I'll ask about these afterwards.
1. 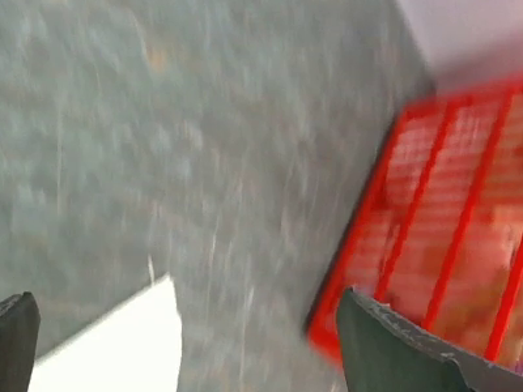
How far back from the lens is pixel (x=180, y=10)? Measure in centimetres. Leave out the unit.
39.8

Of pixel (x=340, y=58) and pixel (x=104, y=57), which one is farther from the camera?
pixel (x=340, y=58)

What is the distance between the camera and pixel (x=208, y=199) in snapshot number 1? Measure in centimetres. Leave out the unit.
41.3

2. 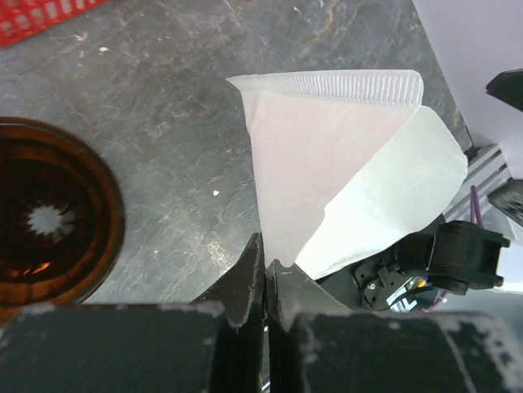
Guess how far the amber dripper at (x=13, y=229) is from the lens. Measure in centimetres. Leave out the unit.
23.0

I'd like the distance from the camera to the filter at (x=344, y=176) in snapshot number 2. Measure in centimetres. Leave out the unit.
13.7

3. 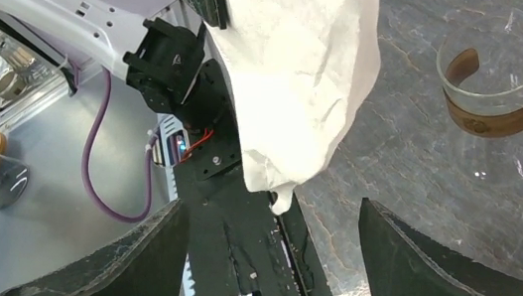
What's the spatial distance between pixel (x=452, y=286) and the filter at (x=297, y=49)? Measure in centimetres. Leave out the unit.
6.3

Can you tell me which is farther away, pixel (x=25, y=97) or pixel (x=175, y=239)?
pixel (x=25, y=97)

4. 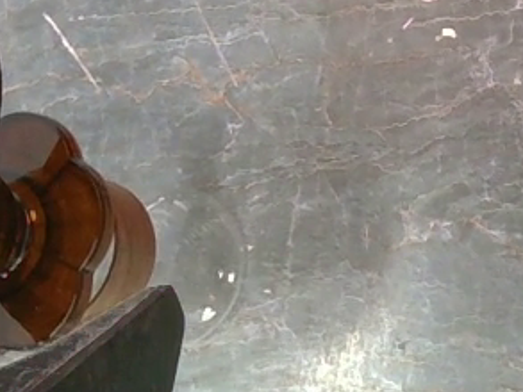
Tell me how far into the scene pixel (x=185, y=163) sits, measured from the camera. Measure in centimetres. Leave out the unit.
44.9

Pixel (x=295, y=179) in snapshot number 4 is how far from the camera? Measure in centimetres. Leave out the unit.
41.9

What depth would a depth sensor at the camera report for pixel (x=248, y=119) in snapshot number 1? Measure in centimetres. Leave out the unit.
44.3

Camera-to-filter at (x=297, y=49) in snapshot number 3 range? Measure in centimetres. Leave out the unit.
10.5

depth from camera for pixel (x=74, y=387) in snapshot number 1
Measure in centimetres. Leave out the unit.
33.5

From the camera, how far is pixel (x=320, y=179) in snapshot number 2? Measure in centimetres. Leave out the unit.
13.9

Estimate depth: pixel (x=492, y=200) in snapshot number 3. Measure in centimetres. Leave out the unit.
36.8

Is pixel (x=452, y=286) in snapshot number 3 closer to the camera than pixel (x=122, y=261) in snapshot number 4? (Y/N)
Y

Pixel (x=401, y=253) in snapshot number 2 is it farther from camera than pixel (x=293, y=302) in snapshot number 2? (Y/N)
Y

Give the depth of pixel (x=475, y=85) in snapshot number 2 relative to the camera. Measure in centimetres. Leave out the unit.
61.4

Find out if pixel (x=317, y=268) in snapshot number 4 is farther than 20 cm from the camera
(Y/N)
Y

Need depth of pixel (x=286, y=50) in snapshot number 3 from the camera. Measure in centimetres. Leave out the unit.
11.2

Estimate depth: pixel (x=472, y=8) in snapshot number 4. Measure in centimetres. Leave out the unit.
39.4

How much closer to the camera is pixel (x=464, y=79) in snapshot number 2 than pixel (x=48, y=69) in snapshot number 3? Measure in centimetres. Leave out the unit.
25.0

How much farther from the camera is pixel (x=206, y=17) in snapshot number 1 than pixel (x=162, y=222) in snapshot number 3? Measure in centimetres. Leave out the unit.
29.6

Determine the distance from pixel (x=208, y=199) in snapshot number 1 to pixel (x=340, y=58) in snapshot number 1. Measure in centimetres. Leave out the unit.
19.8

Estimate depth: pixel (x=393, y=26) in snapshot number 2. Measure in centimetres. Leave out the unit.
57.0

